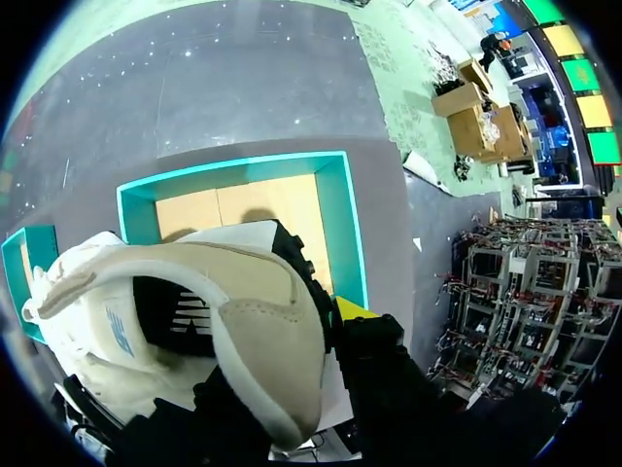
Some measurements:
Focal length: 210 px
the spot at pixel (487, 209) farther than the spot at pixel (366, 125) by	0.79 m.
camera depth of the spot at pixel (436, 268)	1.73 m.
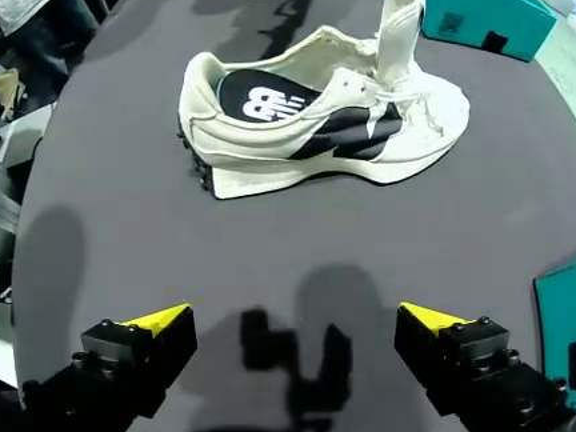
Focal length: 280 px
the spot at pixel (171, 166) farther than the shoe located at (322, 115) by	0.08 m.
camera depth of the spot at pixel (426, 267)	0.23 m.
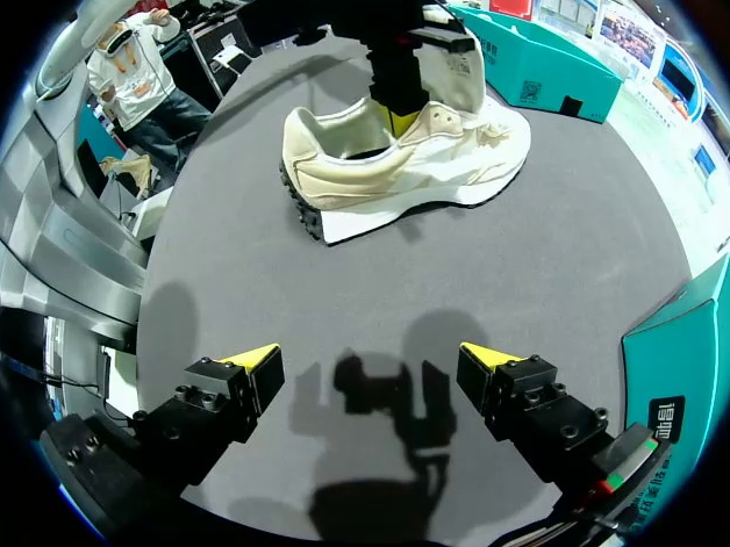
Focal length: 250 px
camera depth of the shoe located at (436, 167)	0.18 m.
